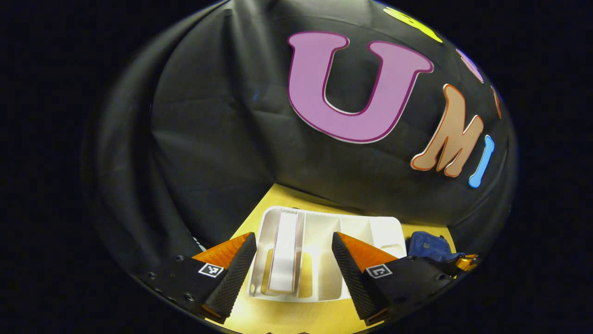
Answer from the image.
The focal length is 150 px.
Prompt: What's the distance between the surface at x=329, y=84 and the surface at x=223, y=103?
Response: 0.27 metres

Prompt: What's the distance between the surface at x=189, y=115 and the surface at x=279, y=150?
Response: 0.28 metres

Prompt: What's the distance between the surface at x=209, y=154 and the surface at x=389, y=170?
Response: 0.52 metres

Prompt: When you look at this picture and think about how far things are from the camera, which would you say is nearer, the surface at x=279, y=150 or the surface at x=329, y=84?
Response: the surface at x=329, y=84

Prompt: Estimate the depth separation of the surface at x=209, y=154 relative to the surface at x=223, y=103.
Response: 0.06 metres

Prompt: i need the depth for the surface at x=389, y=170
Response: 0.35 metres

